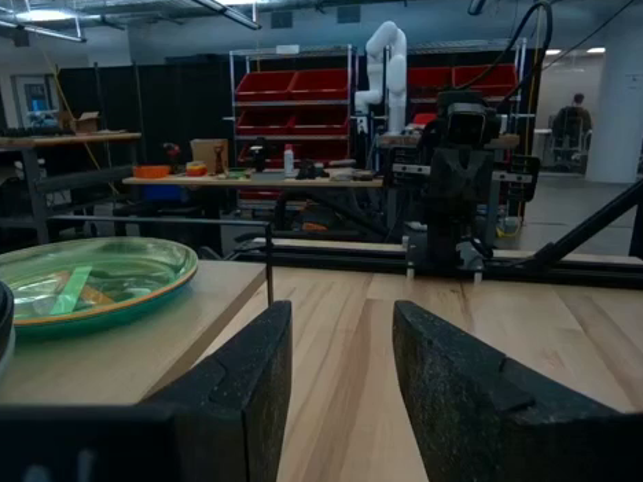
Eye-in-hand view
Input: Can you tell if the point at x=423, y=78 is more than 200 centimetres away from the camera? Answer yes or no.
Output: yes
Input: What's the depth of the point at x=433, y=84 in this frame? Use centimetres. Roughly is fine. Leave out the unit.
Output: 372
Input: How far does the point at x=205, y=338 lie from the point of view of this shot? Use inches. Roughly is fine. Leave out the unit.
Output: 9
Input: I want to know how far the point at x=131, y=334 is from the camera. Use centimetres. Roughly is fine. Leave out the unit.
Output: 23
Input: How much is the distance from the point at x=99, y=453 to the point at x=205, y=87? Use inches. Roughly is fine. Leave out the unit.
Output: 193
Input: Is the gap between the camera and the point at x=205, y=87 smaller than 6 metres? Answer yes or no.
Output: yes
